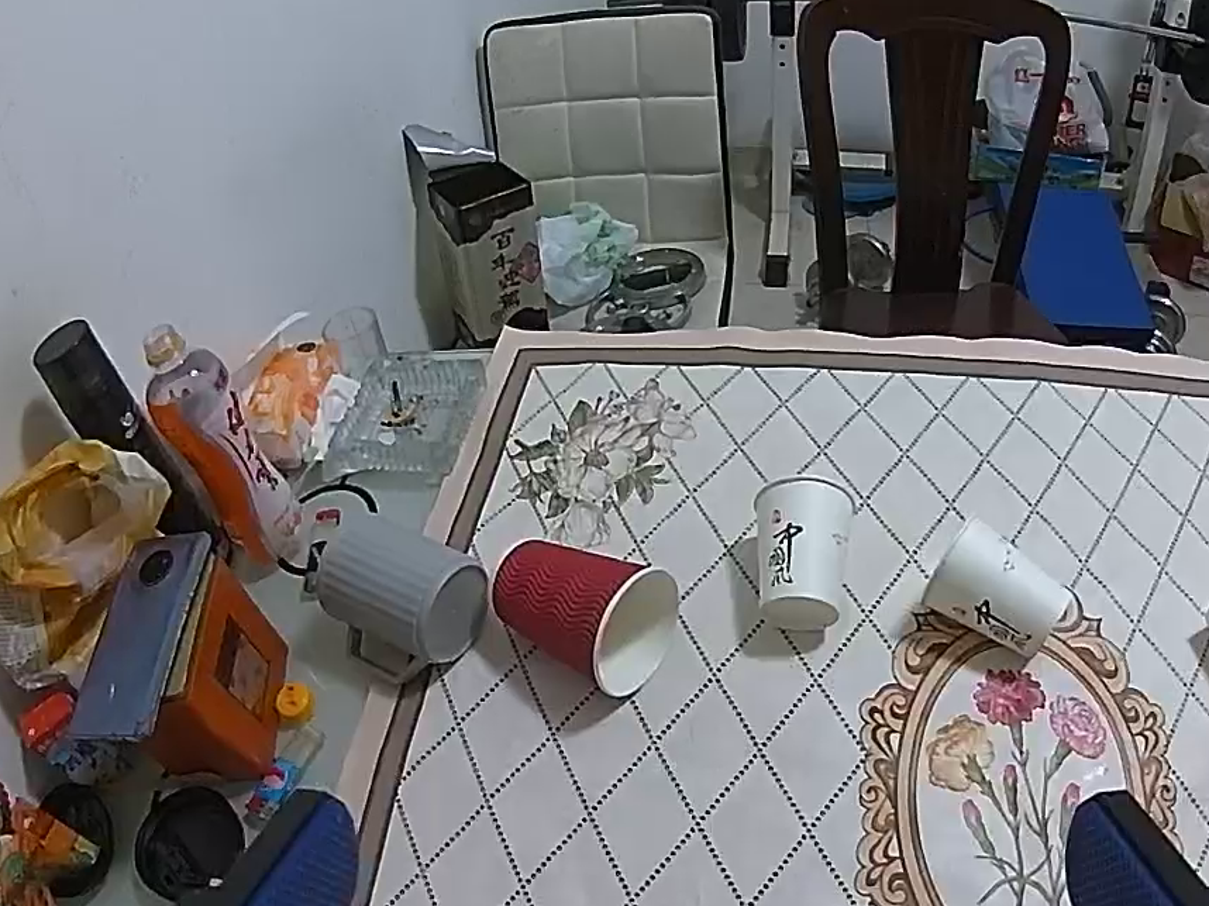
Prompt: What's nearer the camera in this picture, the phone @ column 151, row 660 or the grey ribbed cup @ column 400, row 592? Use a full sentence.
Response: Looking at the phone @ column 151, row 660 and the grey ribbed cup @ column 400, row 592, the camera sits closer to the phone.

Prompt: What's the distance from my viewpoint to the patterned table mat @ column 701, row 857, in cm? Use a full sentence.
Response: The estimated depth of the patterned table mat @ column 701, row 857 from the camera is 50 centimetres.

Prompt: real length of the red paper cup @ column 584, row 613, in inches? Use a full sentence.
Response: At full length, the red paper cup @ column 584, row 613 measures close to 5 inches.

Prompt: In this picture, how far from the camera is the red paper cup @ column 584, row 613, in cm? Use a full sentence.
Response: The red paper cup @ column 584, row 613 has a depth from the camera of 52 centimetres.

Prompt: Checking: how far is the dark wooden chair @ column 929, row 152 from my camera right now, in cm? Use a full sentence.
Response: The distance between the lens and the dark wooden chair @ column 929, row 152 is 120 centimetres.

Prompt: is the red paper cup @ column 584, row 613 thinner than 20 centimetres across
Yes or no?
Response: Yes.

